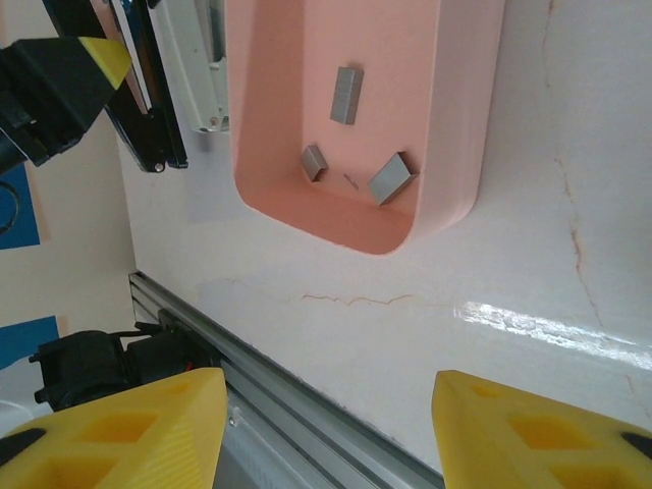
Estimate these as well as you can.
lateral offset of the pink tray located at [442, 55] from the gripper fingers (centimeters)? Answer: right by 3.1
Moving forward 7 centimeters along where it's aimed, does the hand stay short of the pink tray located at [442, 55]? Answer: no
